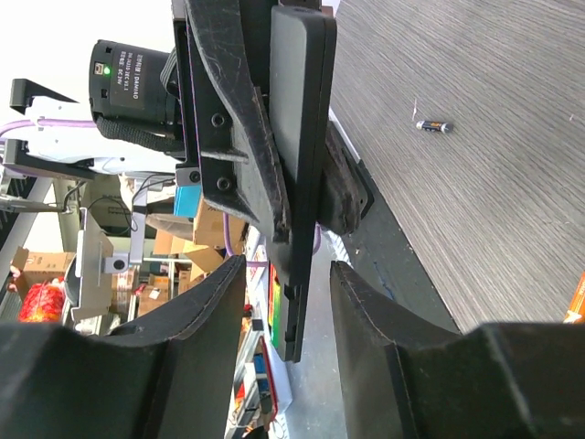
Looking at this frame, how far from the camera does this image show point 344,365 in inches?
4.23

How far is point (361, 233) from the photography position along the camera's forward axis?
1.523 ft

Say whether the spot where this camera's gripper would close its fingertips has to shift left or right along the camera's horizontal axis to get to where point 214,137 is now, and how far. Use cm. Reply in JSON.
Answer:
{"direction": "left", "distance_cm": 3.5}

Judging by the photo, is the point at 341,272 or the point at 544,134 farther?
the point at 544,134

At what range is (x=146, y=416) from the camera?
5.8 cm

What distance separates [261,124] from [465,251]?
0.248 meters

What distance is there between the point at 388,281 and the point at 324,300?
161 millimetres

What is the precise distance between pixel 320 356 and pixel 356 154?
303 millimetres

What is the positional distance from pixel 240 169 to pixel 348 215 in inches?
2.59

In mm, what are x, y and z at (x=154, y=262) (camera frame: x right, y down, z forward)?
(-1591, 499, 4086)

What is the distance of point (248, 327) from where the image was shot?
2.840 feet

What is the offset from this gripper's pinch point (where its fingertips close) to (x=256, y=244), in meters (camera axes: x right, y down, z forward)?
(-0.090, 0.045, 0.740)

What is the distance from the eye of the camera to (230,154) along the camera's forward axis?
0.158 meters

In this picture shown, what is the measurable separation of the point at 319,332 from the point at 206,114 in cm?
45.0

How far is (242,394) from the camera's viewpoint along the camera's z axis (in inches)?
35.18

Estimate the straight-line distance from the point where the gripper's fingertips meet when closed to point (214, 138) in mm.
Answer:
69

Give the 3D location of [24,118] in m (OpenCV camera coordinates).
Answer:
(-0.279, -0.104, 0.367)

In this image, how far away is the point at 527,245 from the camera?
25.5 cm

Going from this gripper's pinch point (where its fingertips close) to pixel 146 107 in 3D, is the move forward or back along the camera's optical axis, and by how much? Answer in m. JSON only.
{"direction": "forward", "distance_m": 0.079}

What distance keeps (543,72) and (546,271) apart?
14.1 cm

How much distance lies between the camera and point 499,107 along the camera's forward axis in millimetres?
286

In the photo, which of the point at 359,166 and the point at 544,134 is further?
the point at 359,166

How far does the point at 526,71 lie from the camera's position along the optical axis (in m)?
0.266

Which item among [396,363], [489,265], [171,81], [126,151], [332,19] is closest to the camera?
[396,363]

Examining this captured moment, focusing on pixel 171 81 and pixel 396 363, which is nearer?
pixel 396 363

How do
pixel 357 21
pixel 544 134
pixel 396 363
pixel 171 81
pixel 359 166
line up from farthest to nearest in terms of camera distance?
pixel 357 21 → pixel 359 166 → pixel 544 134 → pixel 171 81 → pixel 396 363

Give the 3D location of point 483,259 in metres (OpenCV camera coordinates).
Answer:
(0.154, 0.032, 0.289)
